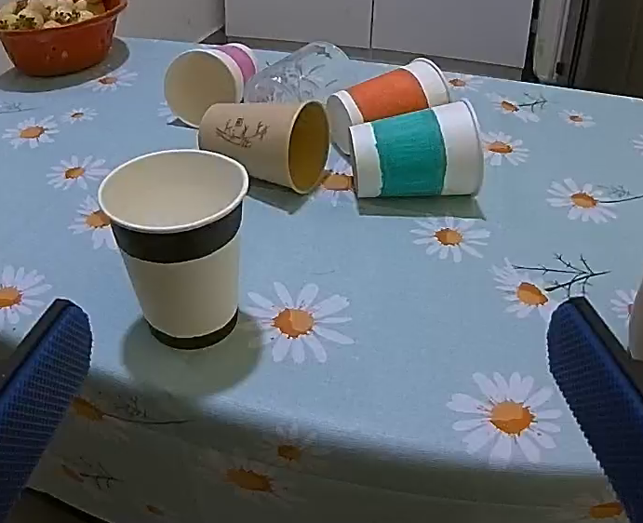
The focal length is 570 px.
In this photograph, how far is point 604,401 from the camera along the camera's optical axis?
90 mm

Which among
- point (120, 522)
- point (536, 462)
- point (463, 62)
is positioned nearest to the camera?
point (536, 462)

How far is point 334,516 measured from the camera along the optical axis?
0.323m

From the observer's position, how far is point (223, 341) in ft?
1.056

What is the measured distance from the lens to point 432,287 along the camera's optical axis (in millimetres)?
361

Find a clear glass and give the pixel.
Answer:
(292,73)

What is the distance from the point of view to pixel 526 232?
1.336 ft

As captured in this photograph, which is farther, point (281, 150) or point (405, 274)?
point (281, 150)

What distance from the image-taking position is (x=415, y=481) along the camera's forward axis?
0.277 meters

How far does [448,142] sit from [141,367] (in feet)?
0.836

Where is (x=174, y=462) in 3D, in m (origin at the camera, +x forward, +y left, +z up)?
(0.332, 0.089, -0.128)

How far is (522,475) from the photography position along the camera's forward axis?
0.259m

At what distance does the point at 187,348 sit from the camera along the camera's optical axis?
12.36 inches

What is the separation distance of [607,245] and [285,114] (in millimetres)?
260

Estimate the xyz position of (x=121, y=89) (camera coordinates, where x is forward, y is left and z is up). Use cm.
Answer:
(58.7, 22.4, 18.4)

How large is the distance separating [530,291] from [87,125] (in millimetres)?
430

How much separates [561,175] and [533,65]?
1.385 metres

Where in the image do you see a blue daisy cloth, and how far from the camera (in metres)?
(415,274), 0.371 metres

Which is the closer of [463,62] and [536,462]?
[536,462]

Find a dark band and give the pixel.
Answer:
[180,247]
